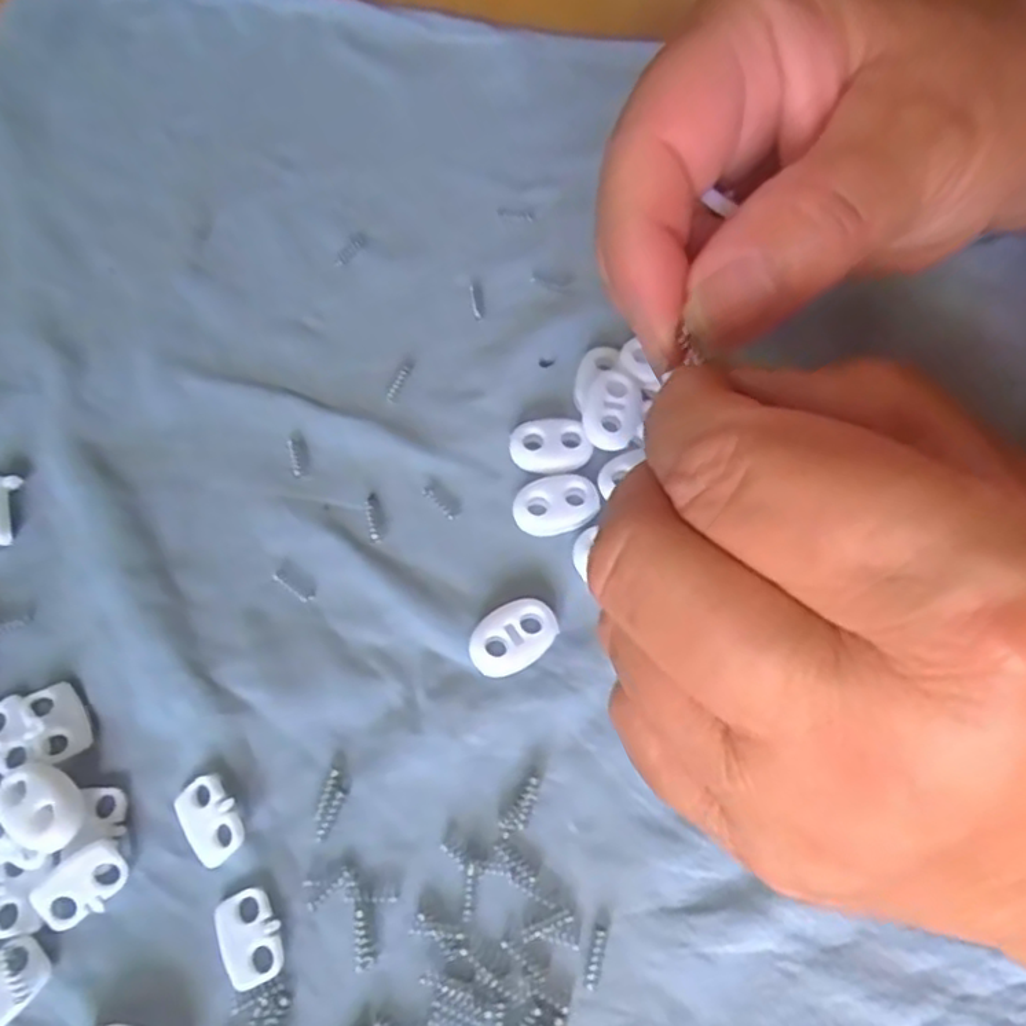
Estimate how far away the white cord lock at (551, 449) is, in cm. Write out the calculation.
Endpoints: (509, 446), (593, 446)
True size ~ 2.2 cm
Apparent size = 593 - 509 = 84 px
Focal length ~ 810 px
Depth = focal length * true size / apparent size = 810 * 2.2 / 84 = 21.2 cm
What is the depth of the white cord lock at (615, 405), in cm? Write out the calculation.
Endpoints: (612, 369), (612, 451)
True size ~ 2.2 cm
Apparent size = 451 - 369 = 82 px
Depth = focal length * true size / apparent size = 810 * 2.2 / 82 = 21.7 cm
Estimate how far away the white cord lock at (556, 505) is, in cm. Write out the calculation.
Endpoints: (512, 506), (600, 506)
True size ~ 2.3 cm
Apparent size = 600 - 512 = 88 px
Depth = focal length * true size / apparent size = 810 * 2.3 / 88 = 21.2 cm
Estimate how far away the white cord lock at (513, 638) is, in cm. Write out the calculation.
Endpoints: (473, 665), (551, 609)
True size ~ 2.3 cm
Apparent size = sqrt((551 - 473)**2 + (665 - 609)**2) = 96 px
Depth = focal length * true size / apparent size = 810 * 2.3 / 96 = 19.4 cm
